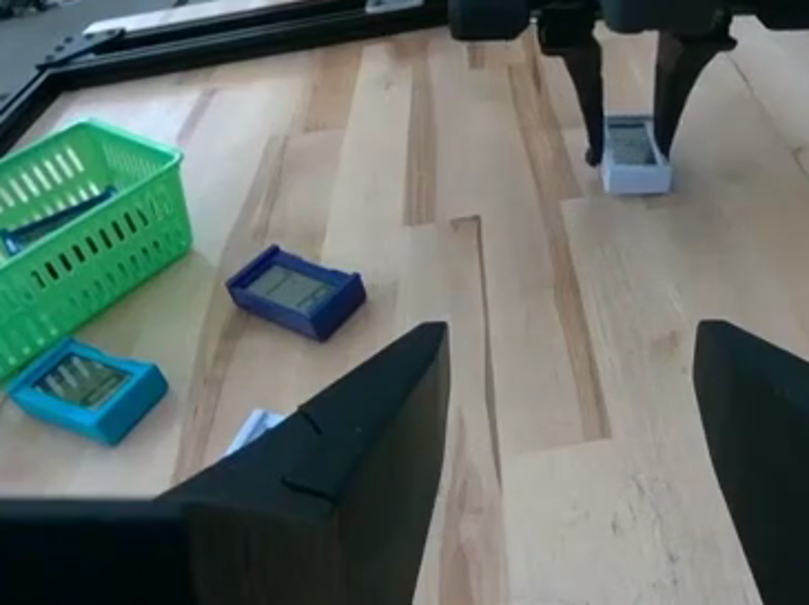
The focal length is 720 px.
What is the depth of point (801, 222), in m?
0.351
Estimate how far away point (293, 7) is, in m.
0.654
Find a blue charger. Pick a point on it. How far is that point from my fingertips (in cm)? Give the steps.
Where the fingertips would meet: pixel (578, 347), depth ~ 11.0 cm
Blue charger: pixel (89, 391), depth ~ 31.3 cm
Ahead = object depth - fingertip depth = 31.3 - 11.0 = 20.3 cm
Right of the fingertips ~ -19.6 cm
Down from the fingertips ~ 5.6 cm
Total distance = sqrt(ahead**2 + right**2 + down**2) = sqrt(20.3**2 + (-19.6)**2 + 5.6**2) = 28.8 cm
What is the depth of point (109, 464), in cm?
29.5
